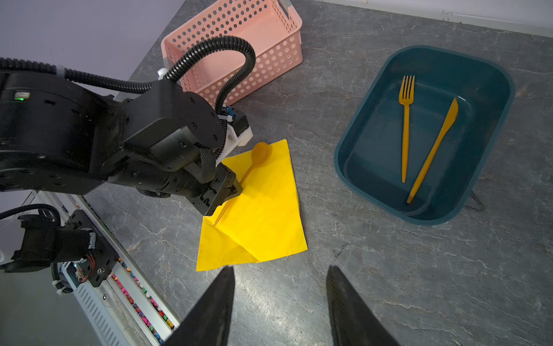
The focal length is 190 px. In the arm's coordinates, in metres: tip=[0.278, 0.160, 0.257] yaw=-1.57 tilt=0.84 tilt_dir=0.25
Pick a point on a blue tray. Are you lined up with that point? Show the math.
Blue tray: pixel (452, 75)
Spot straight below the gripper: (317, 249)
Error right in the image ≈ 0.232 m
Error up in the image ≈ 0.246 m
Image right, in the arm's axes = (cos(yaw), sin(yaw)) = (cos(-1.57), sin(-1.57)) = (0.001, -1.000)
Image up, in the arm's axes = (-sin(yaw), cos(yaw)) = (1.000, 0.001)
Move = error right · image right + error up · image up = 0.232 · (0.001, -1.000) + 0.246 · (1.000, 0.001) = (0.246, -0.232) m
Target = tip + move = (0.278, 0.160) + (0.246, -0.232) = (0.524, -0.072) m
Length of the move = √(0.246² + (-0.232)²) = 0.338 m
Lined up (within 0.02 m)? 0.338 ≥ 0.02, so no
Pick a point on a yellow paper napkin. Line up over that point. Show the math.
Yellow paper napkin: pixel (258, 232)
Spot straight below the gripper: (317, 249)
Error right in the image ≈ -0.103 m
Error up in the image ≈ 0.027 m
Image right, in the arm's axes = (cos(yaw), sin(yaw)) = (cos(-1.57), sin(-1.57)) = (0.001, -1.000)
Image up, in the arm's axes = (-sin(yaw), cos(yaw)) = (1.000, 0.001)
Move = error right · image right + error up · image up = -0.103 · (0.001, -1.000) + 0.027 · (1.000, 0.001) = (0.027, 0.103) m
Target = tip + move = (0.278, 0.160) + (0.027, 0.103) = (0.305, 0.263) m
Length of the move = √(0.027² + 0.103²) = 0.106 m
Already lined up (within 0.02 m)? 0.106 ≥ 0.02, so no
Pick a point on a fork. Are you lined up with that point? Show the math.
Fork: pixel (407, 84)
Spot straight below the gripper: (317, 249)
Error right in the image ≈ 0.179 m
Error up in the image ≈ 0.260 m
Image right, in the arm's axes = (cos(yaw), sin(yaw)) = (cos(-1.57), sin(-1.57)) = (0.001, -1.000)
Image up, in the arm's axes = (-sin(yaw), cos(yaw)) = (1.000, 0.001)
Move = error right · image right + error up · image up = 0.179 · (0.001, -1.000) + 0.260 · (1.000, 0.001) = (0.260, -0.179) m
Target = tip + move = (0.278, 0.160) + (0.260, -0.179) = (0.538, -0.019) m
Length of the move = √(0.260² + (-0.179)²) = 0.316 m
Lined up (within 0.02 m)? 0.316 ≥ 0.02, so no
